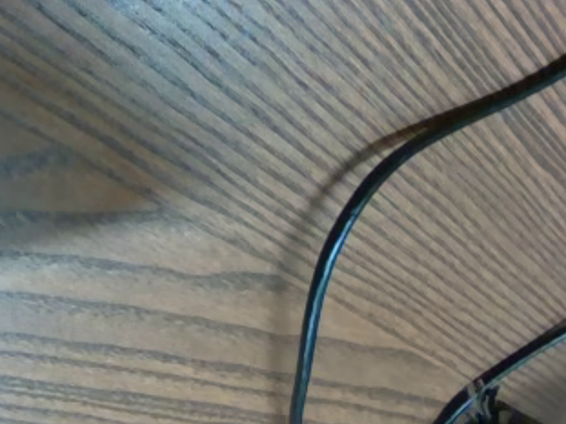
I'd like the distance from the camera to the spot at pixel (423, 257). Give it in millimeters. 220 mm.
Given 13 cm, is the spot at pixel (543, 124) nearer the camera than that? No.
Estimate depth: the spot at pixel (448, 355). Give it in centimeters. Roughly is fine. 26 cm.
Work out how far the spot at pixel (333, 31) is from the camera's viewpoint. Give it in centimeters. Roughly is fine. 16 cm.
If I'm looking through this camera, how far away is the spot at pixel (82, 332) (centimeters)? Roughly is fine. 16 cm.
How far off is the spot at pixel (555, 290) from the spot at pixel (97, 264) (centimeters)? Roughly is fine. 20 cm.
